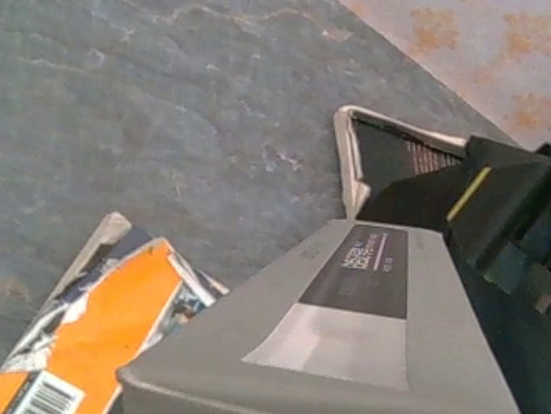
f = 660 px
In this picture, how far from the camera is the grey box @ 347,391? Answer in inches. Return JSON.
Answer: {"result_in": 2.2}
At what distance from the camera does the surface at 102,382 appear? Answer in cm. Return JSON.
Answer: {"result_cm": 40.0}
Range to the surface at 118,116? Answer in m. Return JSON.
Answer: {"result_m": 0.500}
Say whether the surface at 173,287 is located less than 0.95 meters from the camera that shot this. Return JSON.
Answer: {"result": true}
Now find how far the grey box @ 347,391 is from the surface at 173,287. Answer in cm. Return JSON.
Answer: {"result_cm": 39.4}
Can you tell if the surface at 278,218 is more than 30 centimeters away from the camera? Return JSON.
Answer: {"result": true}
